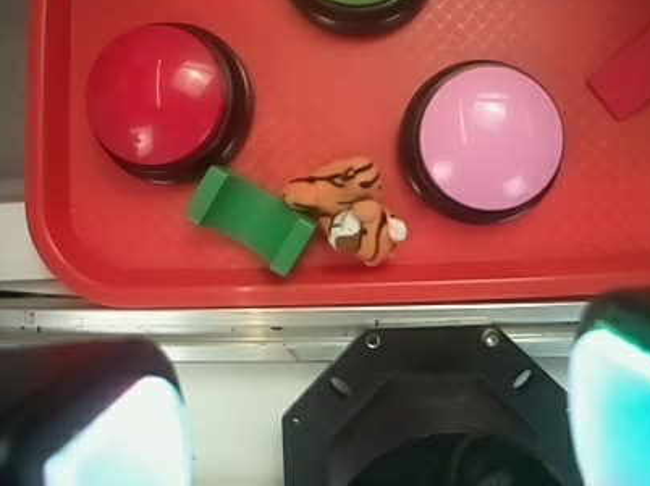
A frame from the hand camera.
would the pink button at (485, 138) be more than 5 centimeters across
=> Yes
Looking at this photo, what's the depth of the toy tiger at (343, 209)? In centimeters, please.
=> 26.7
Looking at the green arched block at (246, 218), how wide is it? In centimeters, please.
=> 3.0
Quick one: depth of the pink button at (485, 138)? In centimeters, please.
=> 26.3
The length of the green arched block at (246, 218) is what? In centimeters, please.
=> 5.9
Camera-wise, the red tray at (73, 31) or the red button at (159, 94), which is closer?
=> red button
